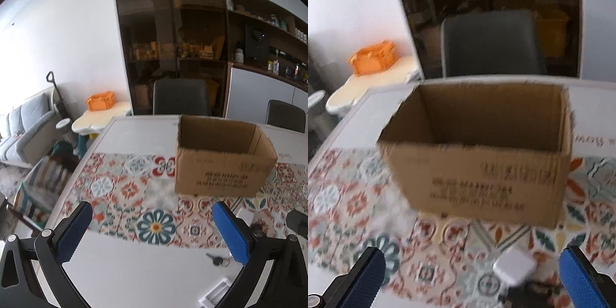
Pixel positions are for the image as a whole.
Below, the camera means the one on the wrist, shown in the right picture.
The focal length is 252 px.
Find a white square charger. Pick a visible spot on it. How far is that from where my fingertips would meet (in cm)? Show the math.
Where the fingertips would meet: at (474, 251), depth ≈ 12.9 cm
White square charger: at (513, 265), depth ≈ 30.0 cm
Ahead = object depth − fingertip depth = 30.0 − 12.9 = 17.1 cm
Right of the fingertips ≈ 5.1 cm
Down from the fingertips ≈ 6.7 cm
Distance = √(ahead² + right² + down²) = √(17.1² + 5.1² + 6.7²) = 19.1 cm
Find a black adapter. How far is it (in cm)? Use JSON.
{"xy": [529, 299], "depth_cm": 27.1}
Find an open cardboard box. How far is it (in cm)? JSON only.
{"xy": [485, 162], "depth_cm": 26.9}
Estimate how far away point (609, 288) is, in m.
0.08
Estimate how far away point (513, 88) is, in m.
0.34
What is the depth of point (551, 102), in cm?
34.4
